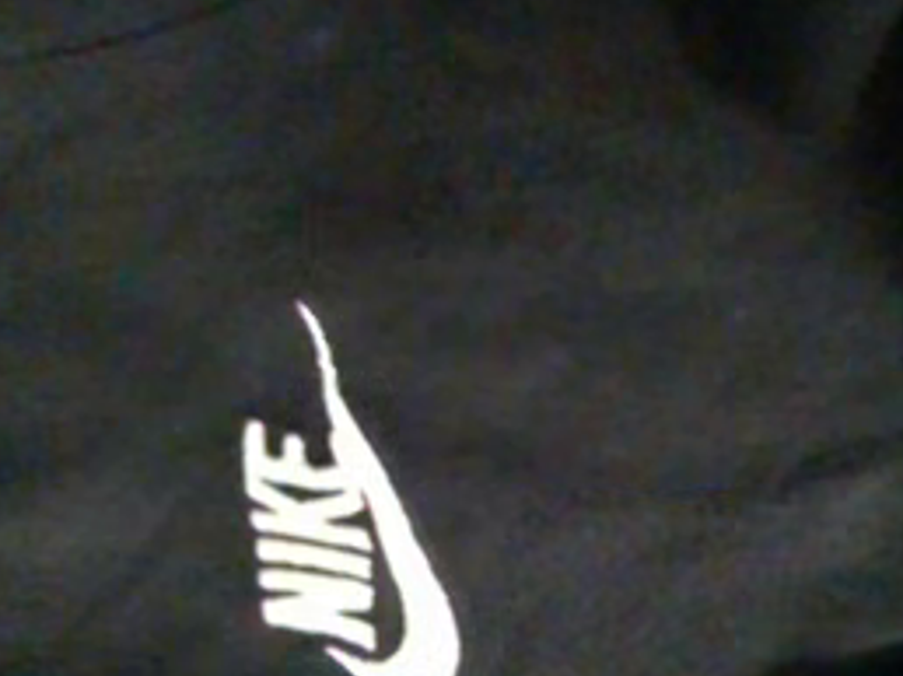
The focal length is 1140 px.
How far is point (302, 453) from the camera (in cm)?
14.8
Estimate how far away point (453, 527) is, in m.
0.15
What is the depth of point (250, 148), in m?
0.14
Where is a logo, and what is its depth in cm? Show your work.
Pixel: (313, 495)
Endpoints: (257, 553), (393, 489)
Apparent span = sqrt((393 - 257)**2 + (553 - 489)**2) = 150 px
Physical span ~ 2.0 cm
Distance = focal length * physical span / apparent span = 1140 * 2.0 / 150 = 15.2 cm
